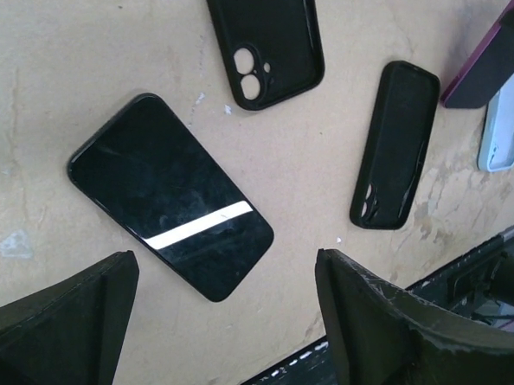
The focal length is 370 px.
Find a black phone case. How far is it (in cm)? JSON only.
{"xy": [405, 105], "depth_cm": 34.0}
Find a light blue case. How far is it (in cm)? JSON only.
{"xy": [507, 111], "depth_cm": 44.2}
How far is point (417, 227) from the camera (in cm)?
40.4
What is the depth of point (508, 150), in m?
0.463
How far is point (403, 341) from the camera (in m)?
0.076
